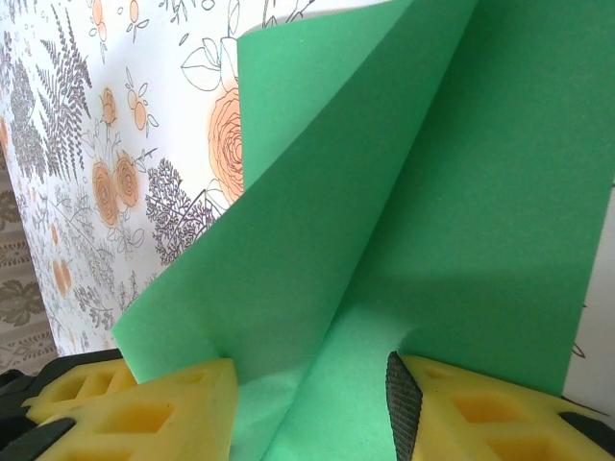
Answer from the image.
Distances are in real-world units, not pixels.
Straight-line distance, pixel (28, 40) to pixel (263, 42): 11 inches.
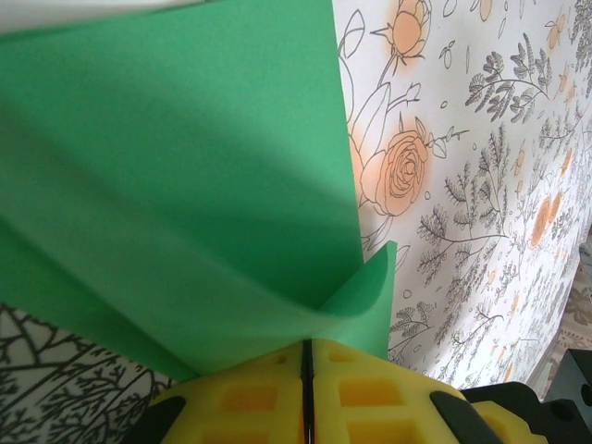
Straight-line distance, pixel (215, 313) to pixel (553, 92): 9 inches.
